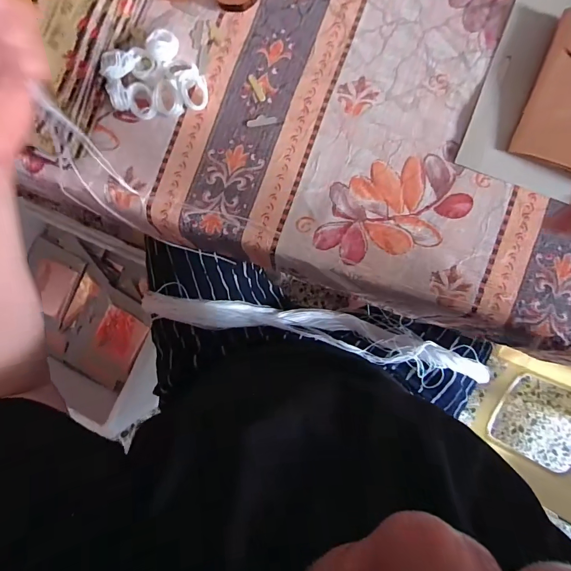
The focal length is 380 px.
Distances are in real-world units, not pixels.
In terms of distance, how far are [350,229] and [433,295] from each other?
0.096 metres

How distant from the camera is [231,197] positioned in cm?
35.2

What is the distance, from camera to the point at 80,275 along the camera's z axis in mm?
937

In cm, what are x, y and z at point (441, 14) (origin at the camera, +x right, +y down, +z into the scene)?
(14.5, -25.3, 35.2)

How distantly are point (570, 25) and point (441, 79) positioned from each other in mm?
112

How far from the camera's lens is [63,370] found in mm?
890

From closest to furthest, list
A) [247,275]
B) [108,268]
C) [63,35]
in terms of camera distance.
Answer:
[63,35] → [247,275] → [108,268]

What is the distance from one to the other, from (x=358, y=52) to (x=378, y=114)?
6.1cm

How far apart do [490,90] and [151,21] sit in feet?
1.061

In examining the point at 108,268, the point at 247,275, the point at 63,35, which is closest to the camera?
the point at 63,35

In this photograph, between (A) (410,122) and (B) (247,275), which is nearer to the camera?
(A) (410,122)

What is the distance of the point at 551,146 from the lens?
0.330 metres

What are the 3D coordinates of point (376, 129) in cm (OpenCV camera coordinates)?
(8.5, -14.5, 35.1)

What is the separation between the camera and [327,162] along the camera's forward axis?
35.0 cm

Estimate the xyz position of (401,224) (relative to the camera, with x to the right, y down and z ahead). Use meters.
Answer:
(0.106, -0.055, 0.345)

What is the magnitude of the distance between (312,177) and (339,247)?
0.070 m

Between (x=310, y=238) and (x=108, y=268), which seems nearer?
(x=310, y=238)

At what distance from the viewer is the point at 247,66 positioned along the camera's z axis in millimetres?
357

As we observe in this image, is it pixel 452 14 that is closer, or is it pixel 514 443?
pixel 452 14

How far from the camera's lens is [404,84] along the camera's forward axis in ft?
1.153

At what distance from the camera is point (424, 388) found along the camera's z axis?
0.504m

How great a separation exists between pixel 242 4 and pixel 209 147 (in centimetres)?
13.4

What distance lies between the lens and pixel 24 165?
0.355m
